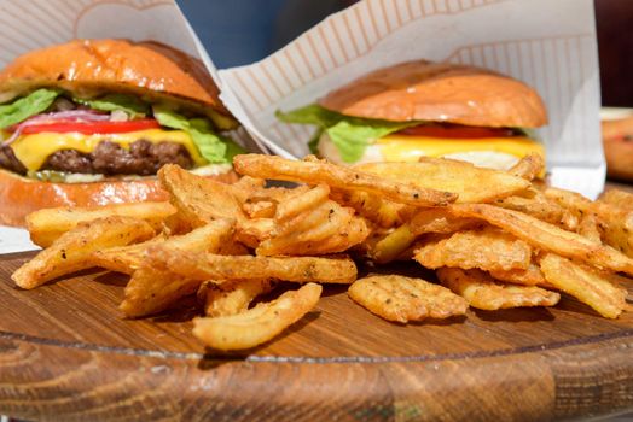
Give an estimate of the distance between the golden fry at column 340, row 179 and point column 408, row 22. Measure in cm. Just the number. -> 21.2
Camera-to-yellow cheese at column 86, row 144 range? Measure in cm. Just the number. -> 48.7
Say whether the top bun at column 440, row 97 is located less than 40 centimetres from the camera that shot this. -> nope
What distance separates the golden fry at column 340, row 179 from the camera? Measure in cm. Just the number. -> 35.6
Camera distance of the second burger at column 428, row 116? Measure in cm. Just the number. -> 50.9
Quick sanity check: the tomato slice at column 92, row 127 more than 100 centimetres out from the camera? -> nope
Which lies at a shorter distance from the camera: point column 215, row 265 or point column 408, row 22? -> point column 215, row 265
